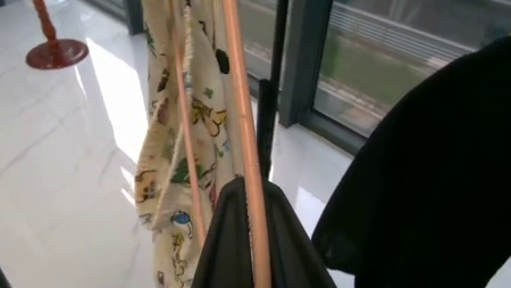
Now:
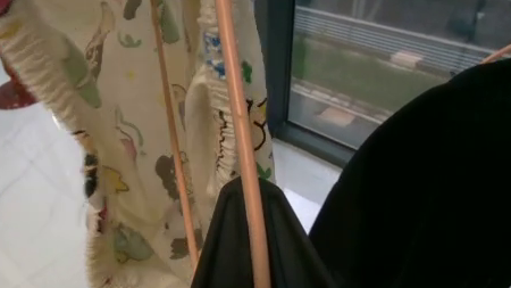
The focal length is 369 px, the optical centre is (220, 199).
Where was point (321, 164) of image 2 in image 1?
[338, 160]
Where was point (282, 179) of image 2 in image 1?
[298, 169]
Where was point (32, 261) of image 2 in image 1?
[52, 213]
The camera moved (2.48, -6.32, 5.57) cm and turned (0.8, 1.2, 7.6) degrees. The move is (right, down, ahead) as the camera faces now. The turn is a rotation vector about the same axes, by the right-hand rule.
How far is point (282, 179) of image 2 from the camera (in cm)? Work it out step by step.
Same point in image 1: (298, 169)
Lens distortion: small
With the camera's turn undone = (298, 169) rotated by (-0.8, -1.2, -7.6) degrees = (286, 165)
Disparity in y = 165 − 179 = -14 px
Pixels from centre = 165 − 199 = -34 px
Depth = (focal length × move down − pixels from centre × move ahead) / disparity = (369 × (-6.32) − (-34) × 5.57) / (-14) = (-2332.08 − (-189.38)) / (-14) = -2142.7 / (-14) = 153.0 cm
